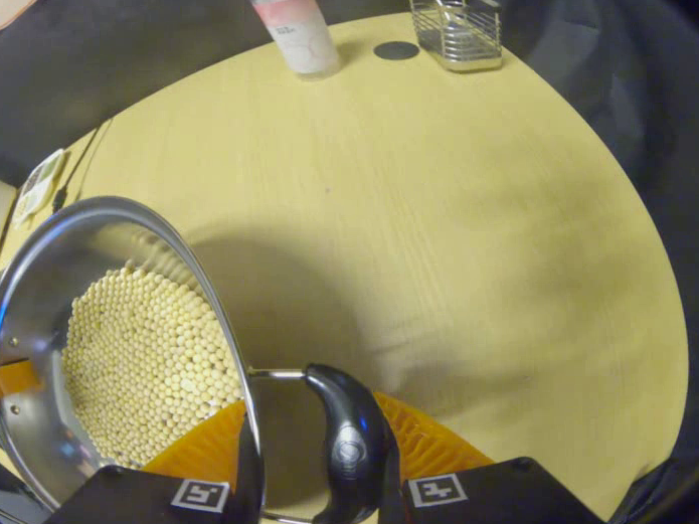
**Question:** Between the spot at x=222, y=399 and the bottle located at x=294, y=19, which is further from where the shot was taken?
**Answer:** The bottle located at x=294, y=19 sits farther back.

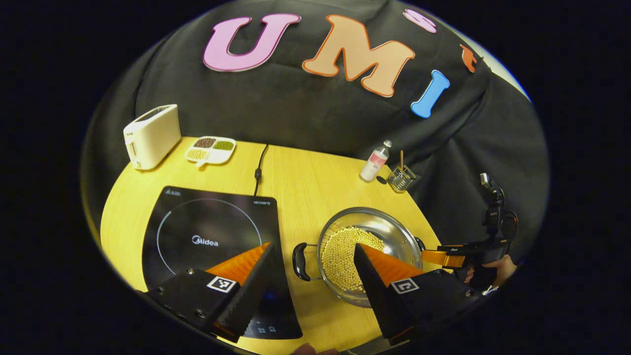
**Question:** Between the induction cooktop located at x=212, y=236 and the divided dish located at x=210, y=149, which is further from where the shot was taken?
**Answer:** The divided dish sits farther back.

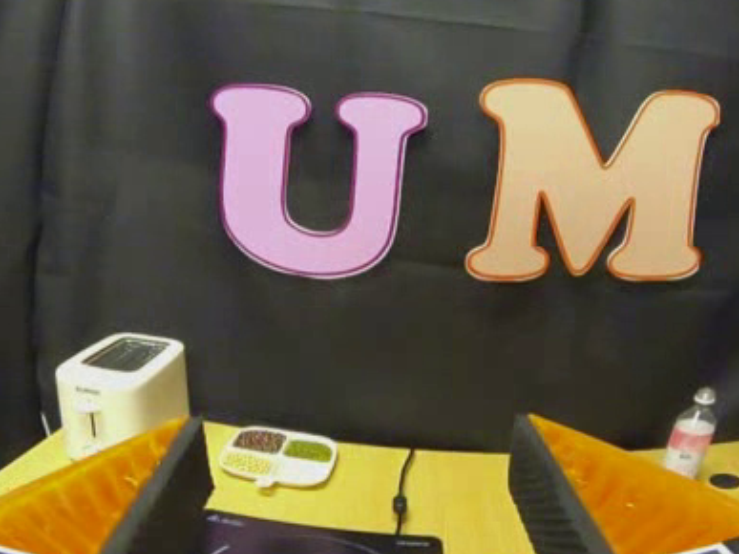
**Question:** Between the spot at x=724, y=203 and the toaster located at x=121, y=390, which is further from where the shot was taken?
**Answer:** The spot at x=724, y=203 sits farther back.

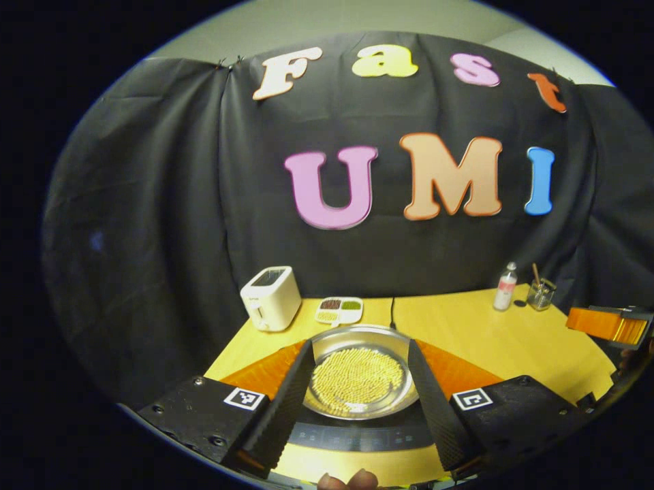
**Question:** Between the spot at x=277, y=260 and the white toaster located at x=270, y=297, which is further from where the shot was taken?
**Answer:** The spot at x=277, y=260 sits farther back.

